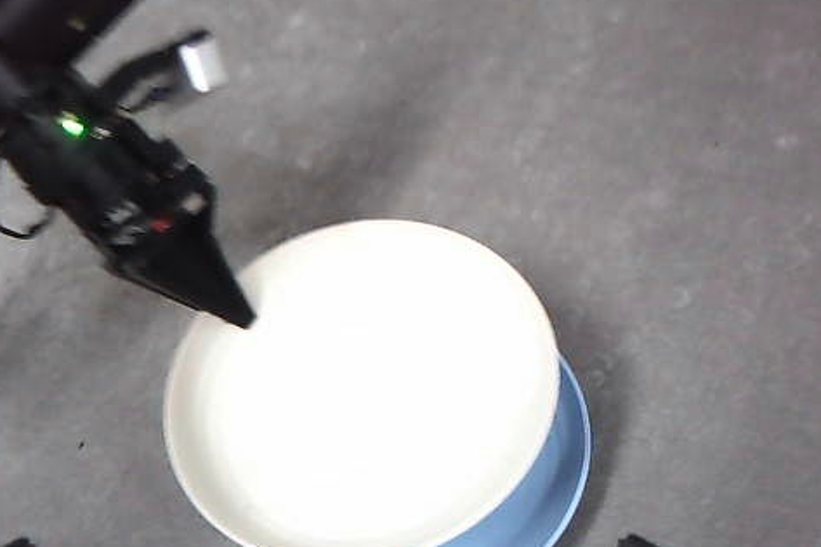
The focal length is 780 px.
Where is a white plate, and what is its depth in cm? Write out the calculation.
Position in the image: (356, 384)
Edge pixels: (167, 394), (556, 394)
Size in the image = 556 - 167 = 389 px
Actual size: about 19.5 cm
Depth = focal length * actual size / size in the image = 780 * 19.5 / 389 = 39.1 cm
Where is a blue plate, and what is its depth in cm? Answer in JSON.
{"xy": [521, 516], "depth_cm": 40.9}
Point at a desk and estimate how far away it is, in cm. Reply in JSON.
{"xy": [729, 223], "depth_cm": 47.5}
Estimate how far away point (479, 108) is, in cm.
57.8
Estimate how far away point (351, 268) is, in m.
0.422
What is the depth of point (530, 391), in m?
0.372
